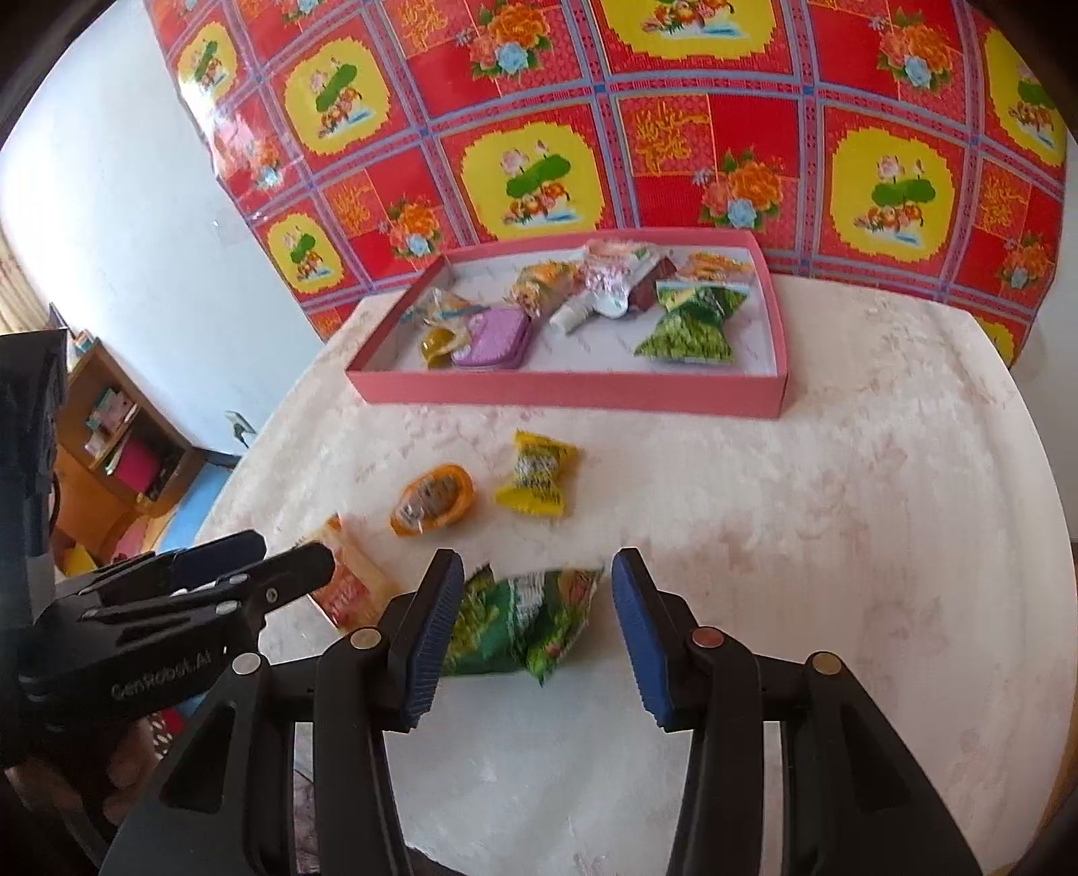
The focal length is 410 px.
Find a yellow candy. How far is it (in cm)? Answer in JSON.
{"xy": [533, 490], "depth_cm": 19.0}
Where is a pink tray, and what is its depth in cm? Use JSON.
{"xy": [758, 341], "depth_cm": 22.7}
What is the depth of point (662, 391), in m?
0.201
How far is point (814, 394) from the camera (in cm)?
19.7
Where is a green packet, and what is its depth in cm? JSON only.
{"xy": [522, 622], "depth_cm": 13.6}
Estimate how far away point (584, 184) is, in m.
0.275
